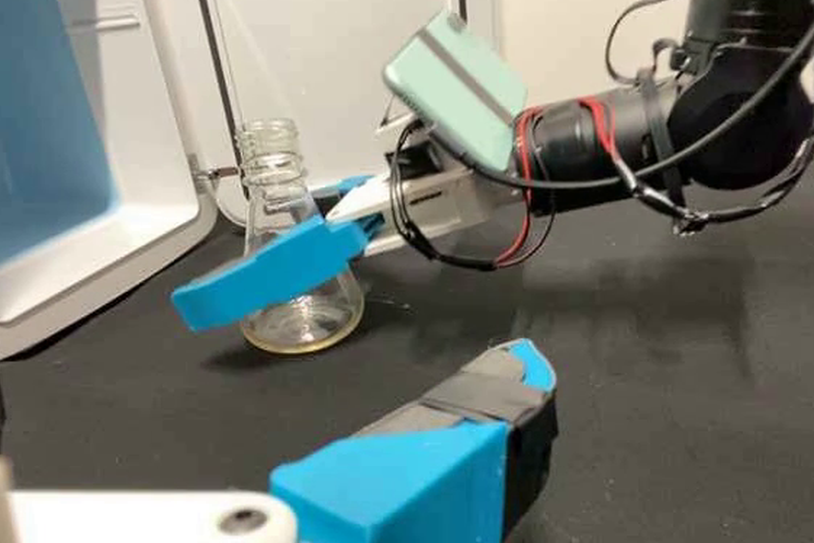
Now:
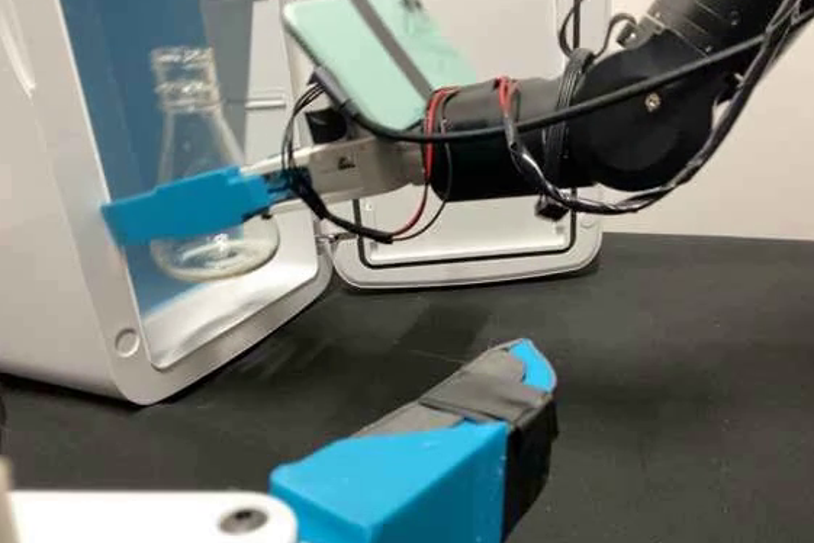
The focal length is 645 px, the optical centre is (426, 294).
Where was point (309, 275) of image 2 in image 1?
[188, 216]
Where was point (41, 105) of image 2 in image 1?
out of view
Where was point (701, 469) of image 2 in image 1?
[574, 383]
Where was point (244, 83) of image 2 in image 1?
[91, 2]
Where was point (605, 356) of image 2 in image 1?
[494, 280]
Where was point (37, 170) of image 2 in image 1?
out of view
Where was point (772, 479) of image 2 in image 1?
[642, 388]
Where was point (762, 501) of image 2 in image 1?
[629, 410]
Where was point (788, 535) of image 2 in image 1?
[651, 440]
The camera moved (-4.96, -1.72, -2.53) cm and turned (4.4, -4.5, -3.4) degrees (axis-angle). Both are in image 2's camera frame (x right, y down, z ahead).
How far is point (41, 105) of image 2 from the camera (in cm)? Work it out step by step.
Same point in image 1: out of view, so can't triangulate
Depth by eye ≈ 35.7 cm
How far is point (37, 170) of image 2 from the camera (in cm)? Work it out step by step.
Same point in image 1: out of view, so can't triangulate
Depth by eye ≈ 37.3 cm
